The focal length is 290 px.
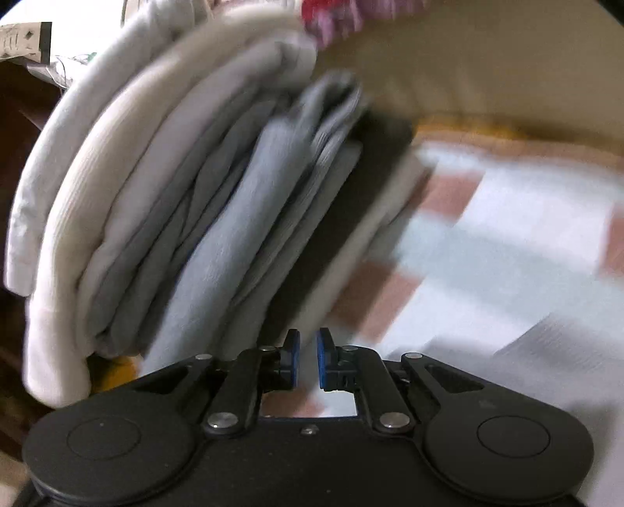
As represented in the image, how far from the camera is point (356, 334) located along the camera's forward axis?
21.4cm

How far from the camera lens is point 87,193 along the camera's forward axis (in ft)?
0.48

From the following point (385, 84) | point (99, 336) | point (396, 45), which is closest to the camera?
point (99, 336)

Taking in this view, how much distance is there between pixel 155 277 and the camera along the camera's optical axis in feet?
0.59

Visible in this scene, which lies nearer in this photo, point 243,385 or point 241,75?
point 243,385

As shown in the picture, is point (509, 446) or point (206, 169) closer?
point (509, 446)

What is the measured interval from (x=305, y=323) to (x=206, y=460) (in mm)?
184

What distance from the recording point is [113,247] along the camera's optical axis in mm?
162

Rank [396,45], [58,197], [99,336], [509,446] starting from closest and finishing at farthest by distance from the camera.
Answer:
[509,446] → [58,197] → [99,336] → [396,45]

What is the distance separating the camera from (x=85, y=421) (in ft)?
0.14

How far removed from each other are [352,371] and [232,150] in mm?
154

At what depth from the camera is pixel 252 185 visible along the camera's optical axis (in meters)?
0.17

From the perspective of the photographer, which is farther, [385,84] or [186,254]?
[385,84]

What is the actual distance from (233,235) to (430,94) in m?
0.31

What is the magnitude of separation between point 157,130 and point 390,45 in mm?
288

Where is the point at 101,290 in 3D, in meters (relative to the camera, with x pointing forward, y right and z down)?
(0.167, -0.142, 0.016)

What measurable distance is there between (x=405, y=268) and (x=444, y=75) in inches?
9.27

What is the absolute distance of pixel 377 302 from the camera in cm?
21.9

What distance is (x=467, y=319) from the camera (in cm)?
16.6

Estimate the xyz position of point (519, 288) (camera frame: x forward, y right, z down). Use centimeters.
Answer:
(15.3, 13.8, 1.3)

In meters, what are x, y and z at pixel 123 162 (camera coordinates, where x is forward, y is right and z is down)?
(0.155, -0.118, -0.068)

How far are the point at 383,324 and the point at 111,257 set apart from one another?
19.5 cm

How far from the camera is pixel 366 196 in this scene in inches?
9.38
